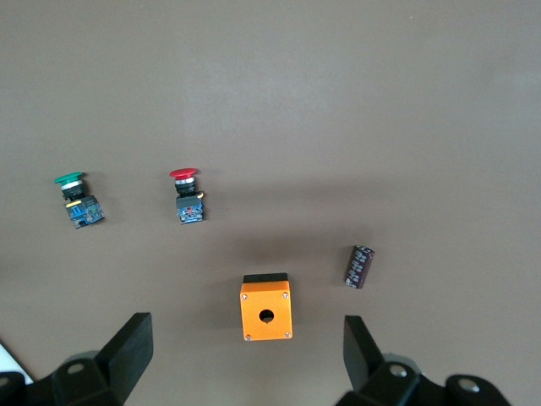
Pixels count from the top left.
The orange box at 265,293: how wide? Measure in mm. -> 71 mm
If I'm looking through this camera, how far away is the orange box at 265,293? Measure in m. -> 0.470 m
